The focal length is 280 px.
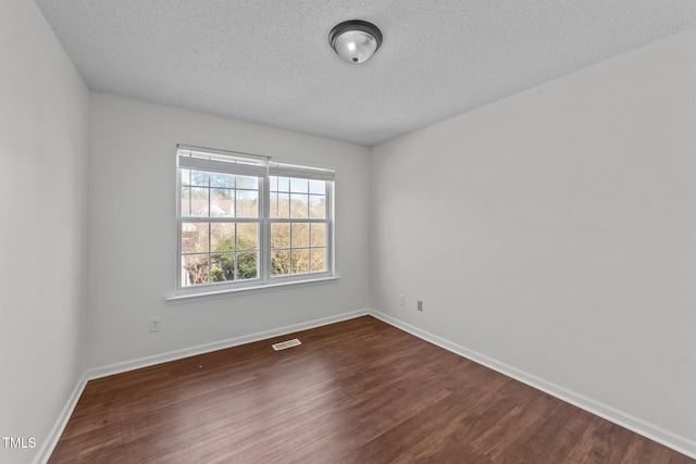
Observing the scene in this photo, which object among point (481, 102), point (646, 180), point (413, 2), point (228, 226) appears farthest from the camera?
point (228, 226)

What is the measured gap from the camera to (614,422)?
1.94 meters

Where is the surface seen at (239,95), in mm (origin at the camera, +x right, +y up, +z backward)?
(-980, 1241, -2535)

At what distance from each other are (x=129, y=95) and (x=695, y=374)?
15.2 feet

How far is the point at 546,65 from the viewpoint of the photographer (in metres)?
2.08

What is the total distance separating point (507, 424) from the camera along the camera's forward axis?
191 centimetres

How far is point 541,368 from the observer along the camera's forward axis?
2352 mm

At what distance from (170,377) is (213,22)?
109 inches

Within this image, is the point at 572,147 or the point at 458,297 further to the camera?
the point at 458,297

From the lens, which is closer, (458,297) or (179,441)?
(179,441)

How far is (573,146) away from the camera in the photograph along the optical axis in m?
2.17

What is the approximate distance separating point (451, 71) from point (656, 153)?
4.73 feet

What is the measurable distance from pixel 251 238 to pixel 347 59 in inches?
87.8

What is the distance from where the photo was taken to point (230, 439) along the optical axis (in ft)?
5.74

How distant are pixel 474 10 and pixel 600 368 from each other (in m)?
2.54

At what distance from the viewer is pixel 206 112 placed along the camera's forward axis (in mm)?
2924

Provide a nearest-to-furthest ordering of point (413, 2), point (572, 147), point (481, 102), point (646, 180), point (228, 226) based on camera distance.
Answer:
point (413, 2) → point (646, 180) → point (572, 147) → point (481, 102) → point (228, 226)

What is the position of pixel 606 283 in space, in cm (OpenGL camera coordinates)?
(186, -37, -201)

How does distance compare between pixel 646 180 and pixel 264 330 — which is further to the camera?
pixel 264 330

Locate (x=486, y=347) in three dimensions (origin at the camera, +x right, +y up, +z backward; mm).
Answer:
(1361, -1131, -2746)

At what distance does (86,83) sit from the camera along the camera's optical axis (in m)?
2.32

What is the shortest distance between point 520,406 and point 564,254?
1.22 m

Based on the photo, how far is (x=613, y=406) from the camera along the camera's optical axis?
197 cm
